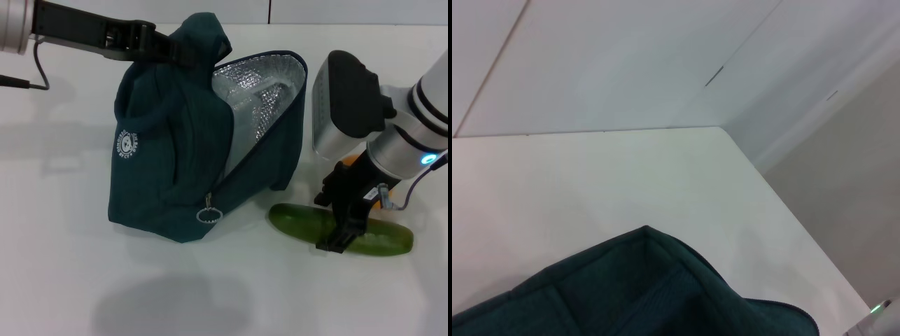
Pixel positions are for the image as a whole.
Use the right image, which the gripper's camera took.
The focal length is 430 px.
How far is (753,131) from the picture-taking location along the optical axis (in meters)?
1.08

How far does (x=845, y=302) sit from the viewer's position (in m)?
0.77

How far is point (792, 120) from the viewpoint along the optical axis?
121.6cm

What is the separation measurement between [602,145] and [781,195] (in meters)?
1.09

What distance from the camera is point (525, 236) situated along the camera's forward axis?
1.372 ft

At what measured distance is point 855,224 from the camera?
4.711ft

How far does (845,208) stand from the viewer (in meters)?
1.45

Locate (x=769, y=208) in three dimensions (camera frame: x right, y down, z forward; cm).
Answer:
(18.6, 7.3, 81.4)

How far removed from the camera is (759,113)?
3.232ft

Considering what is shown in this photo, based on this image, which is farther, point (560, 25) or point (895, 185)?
point (895, 185)

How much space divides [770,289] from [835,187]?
91.7cm

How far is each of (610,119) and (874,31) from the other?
689 millimetres

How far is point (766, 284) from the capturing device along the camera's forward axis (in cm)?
64.2

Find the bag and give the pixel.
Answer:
(648, 279)

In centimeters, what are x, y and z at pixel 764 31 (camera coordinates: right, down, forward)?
(14.0, -20.9, 64.7)

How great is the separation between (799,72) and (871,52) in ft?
1.03

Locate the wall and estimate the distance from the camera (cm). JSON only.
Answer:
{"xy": [627, 57], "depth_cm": 49.6}

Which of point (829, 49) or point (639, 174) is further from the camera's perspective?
point (829, 49)

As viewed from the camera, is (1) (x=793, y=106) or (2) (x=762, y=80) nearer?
(2) (x=762, y=80)
